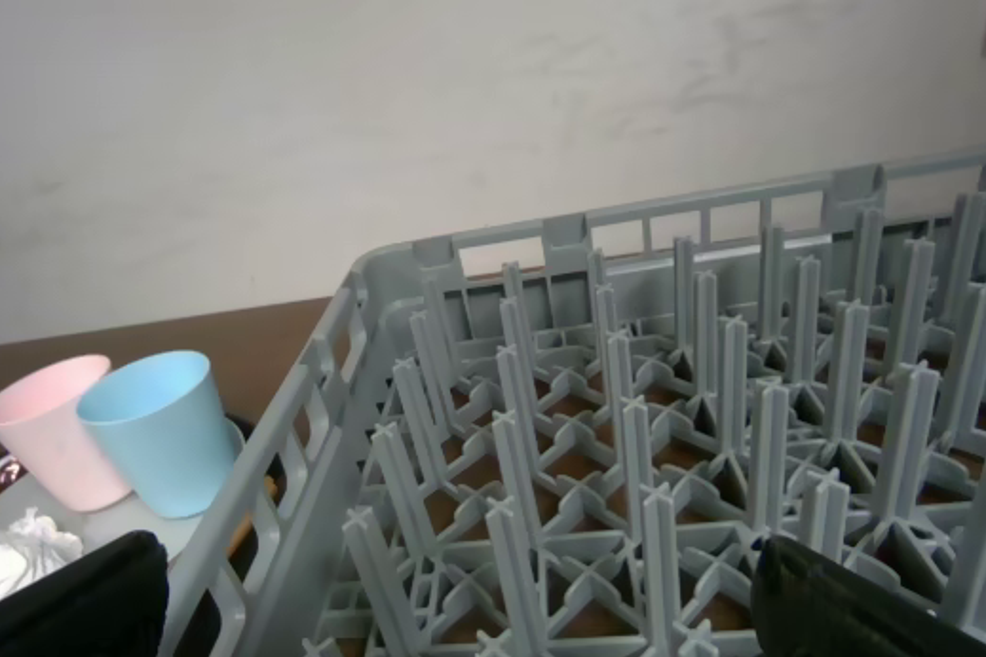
1. From the middle of the image, which direction, left or right, should a sideways sweep go so that it meets the light-blue cup located at <151, 414> on its way to the border? Return JSON.
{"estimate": "left"}
2. To move the pink cup located at <84, 473> to the centre of the picture, should it be slid left or right? Return JSON.
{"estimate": "right"}
